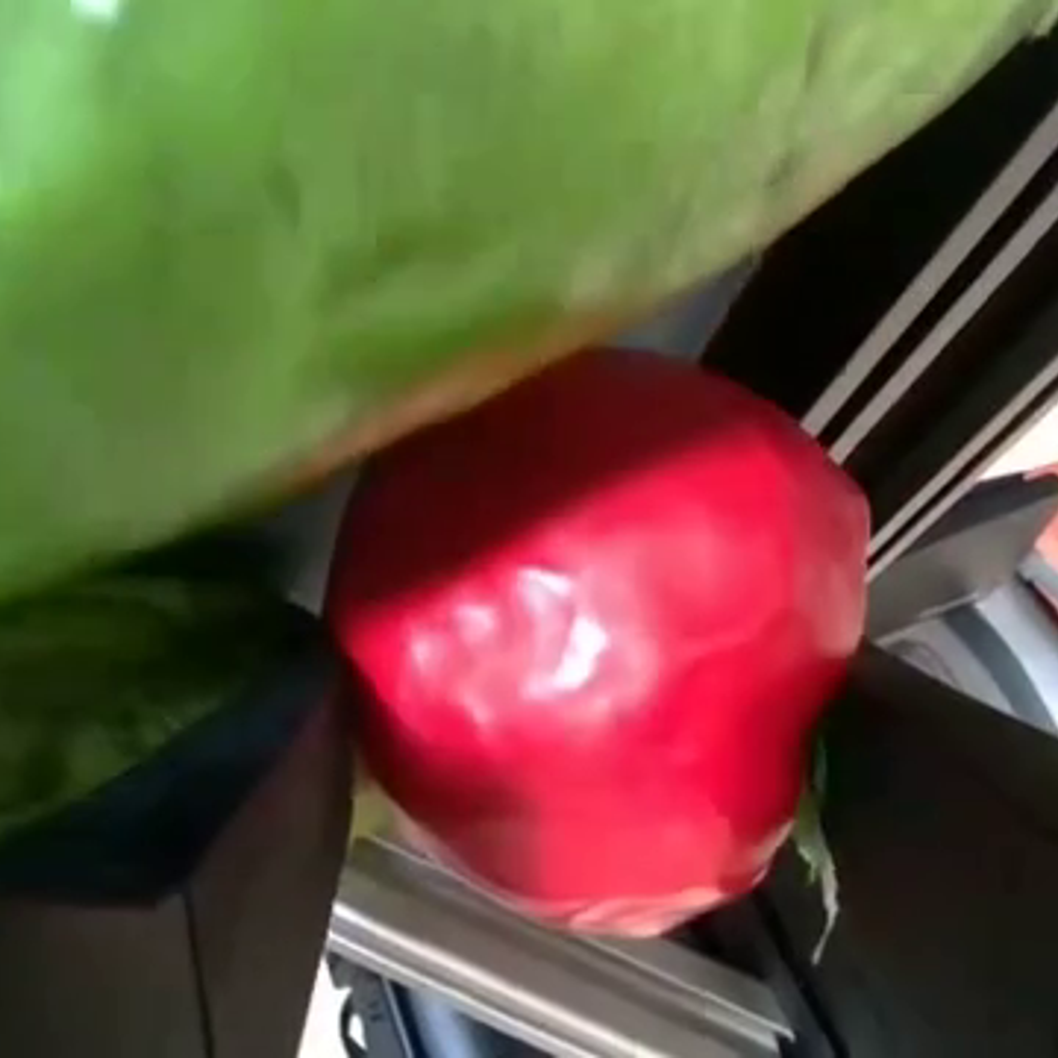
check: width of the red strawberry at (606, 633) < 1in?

nope

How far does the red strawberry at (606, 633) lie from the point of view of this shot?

3.4in

